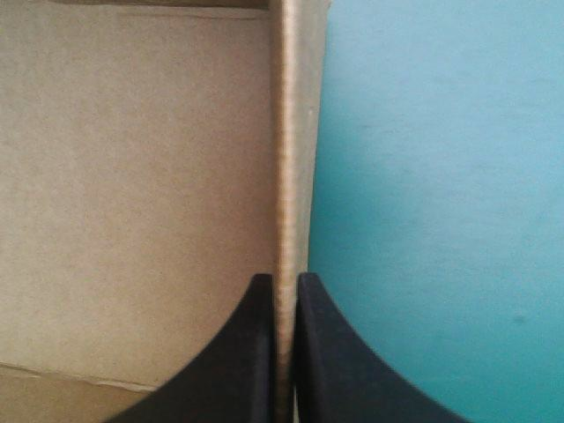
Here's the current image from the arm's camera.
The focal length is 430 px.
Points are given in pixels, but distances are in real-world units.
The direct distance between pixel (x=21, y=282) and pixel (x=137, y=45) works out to 5.2 inches.
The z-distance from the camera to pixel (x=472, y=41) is 7.3 inches.
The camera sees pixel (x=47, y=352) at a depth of 8.9 inches.
